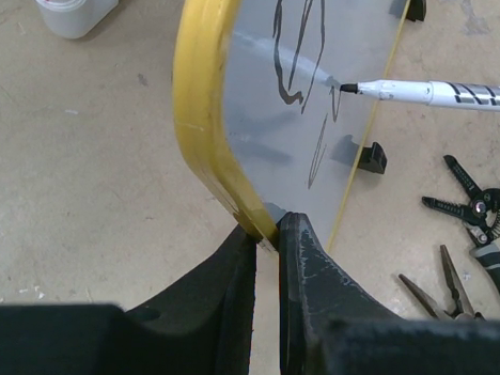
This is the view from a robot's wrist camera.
The left/right gap between the gripper fingers and the marker at (449, 94) measures sixty-five millimetres right.
From where the picture was taken, the marker at (449, 94) is about one hundred seventy-five millimetres away.
